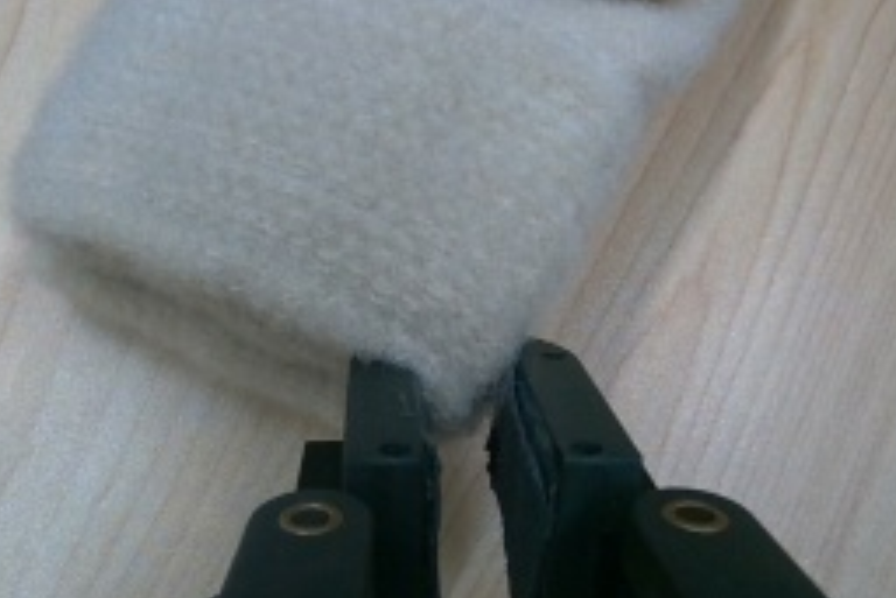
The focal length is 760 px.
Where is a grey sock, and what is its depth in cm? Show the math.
Location: (365, 176)
Endpoints: (15, 209), (607, 209)
Size in the image = 607 - 15 = 592 px
Physical size ~ 8.9 cm
Distance = focal length * physical size / size in the image = 760 * 8.9 / 592 = 11.4 cm
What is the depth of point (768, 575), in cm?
6.6
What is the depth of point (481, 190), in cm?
10.9
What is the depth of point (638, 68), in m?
0.113
